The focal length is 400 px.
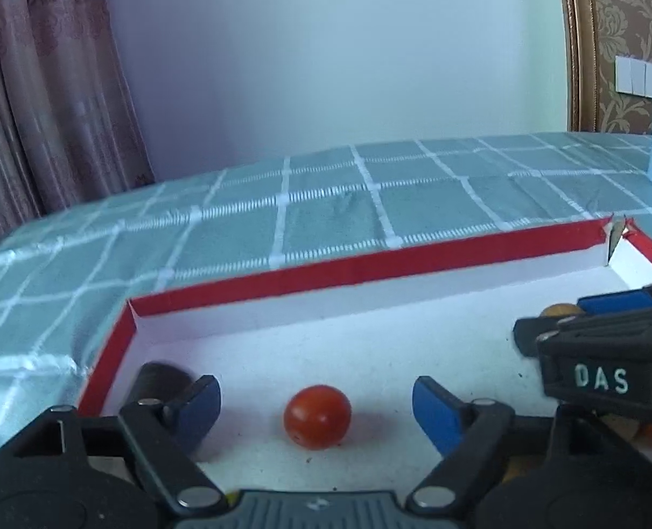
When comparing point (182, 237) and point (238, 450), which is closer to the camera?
point (238, 450)

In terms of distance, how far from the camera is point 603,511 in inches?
1.76

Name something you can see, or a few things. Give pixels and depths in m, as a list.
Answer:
- red-rimmed tray (383,262): 0.220 m
- small red tomato (316,416): 0.146 m

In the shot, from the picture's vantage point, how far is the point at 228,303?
0.724 ft

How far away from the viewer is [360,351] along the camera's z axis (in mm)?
201

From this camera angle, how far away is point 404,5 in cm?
82.4

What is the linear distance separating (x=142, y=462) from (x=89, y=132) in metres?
1.190

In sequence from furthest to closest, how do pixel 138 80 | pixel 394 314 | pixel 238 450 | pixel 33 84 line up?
pixel 138 80 > pixel 33 84 > pixel 394 314 > pixel 238 450

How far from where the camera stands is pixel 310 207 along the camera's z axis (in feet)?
1.218

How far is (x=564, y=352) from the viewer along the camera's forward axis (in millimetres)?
104

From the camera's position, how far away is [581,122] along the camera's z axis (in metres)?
0.758

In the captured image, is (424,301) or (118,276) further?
(118,276)

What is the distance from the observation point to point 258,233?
1.127 feet

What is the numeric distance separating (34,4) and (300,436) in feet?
4.031

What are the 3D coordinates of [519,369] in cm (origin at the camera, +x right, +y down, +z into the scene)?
(9.4, 5.0, 17.4)

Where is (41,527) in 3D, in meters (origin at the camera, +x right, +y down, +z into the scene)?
(-0.044, 0.040, 0.040)

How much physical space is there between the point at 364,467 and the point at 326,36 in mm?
1012

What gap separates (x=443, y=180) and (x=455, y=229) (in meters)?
0.106
